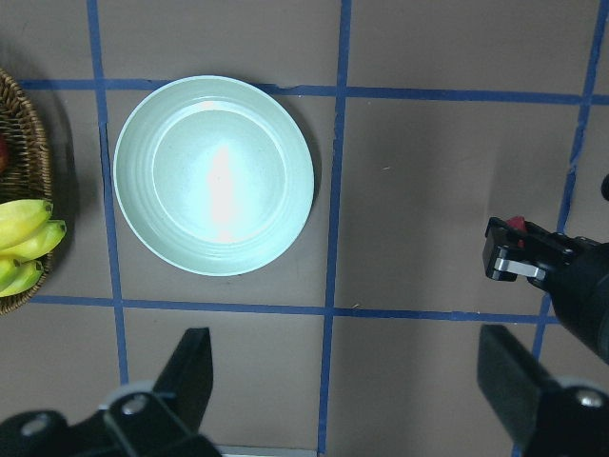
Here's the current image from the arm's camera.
The plate located at (214, 168) less wide than 13 centimeters? Return a boolean.
Answer:
false
